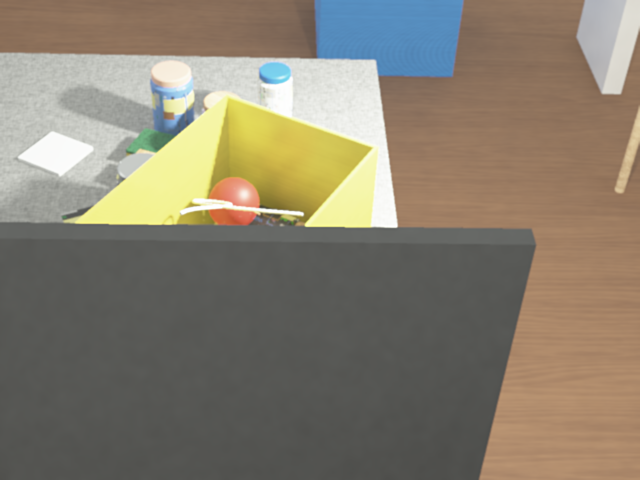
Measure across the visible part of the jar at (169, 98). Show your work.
Physical size ≈ 7.0 cm
Edge pixels: (152, 99), (192, 97)
Size in pixels = √((192 − 152)² + (99 − 97)²) = 40 px
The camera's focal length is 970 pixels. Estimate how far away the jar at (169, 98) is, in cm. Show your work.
Distance = focal length × physical size / size in pixels = 970 × 7.0 / 40 = 169.8 cm
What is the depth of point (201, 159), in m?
1.476
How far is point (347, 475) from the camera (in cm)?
97.5
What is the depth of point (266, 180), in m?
1.545
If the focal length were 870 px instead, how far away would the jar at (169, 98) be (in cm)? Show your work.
Distance = focal length × physical size / size in pixels = 870 × 7.0 / 40 = 152.2 cm
